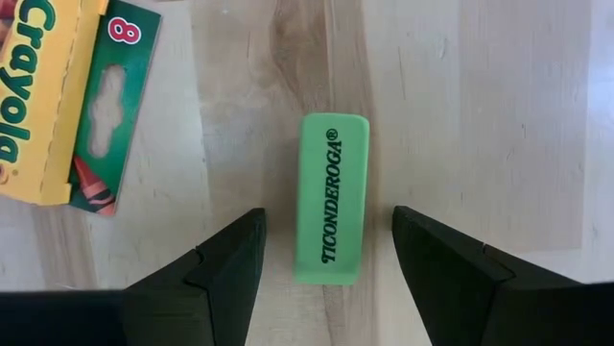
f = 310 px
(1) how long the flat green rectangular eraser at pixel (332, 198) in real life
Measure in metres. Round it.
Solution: Approx. 0.06 metres.
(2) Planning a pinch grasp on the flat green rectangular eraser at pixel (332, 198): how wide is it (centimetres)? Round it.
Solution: Approx. 2 centimetres.
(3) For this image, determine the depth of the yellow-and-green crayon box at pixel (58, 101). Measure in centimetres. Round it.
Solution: Approx. 9 centimetres.
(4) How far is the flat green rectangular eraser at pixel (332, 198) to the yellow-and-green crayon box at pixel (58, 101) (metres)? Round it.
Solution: Approx. 0.09 metres.
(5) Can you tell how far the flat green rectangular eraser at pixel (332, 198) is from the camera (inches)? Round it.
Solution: Approx. 4 inches.
